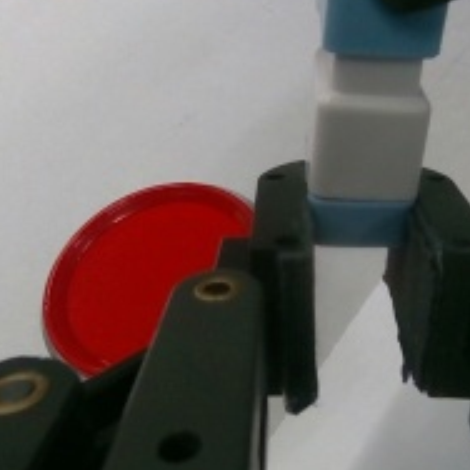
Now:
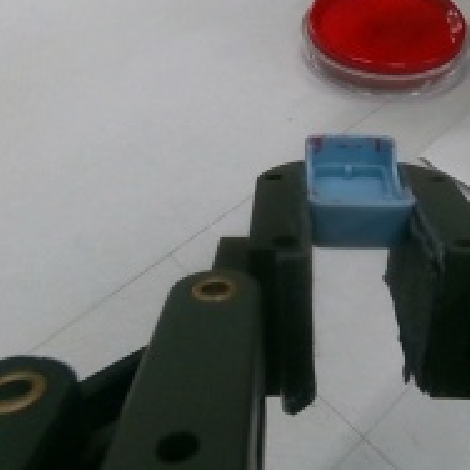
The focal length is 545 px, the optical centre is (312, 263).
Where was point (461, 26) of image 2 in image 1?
hidden
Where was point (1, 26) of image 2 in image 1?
out of view
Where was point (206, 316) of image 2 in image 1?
on the gripper
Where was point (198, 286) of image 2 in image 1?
on the gripper
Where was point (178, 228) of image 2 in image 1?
out of view
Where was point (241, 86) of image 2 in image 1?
out of view
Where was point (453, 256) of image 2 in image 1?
on the gripper
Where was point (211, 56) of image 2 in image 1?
out of view
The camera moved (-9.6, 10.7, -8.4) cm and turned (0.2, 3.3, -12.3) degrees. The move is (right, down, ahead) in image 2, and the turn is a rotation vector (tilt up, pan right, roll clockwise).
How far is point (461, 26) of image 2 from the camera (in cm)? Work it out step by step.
Match in image 1: hidden, so can't triangulate
Estimated depth ≈ 25.6 cm
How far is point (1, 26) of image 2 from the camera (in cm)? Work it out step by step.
Match in image 1: out of view, so can't triangulate
Estimated depth ≈ 27.4 cm
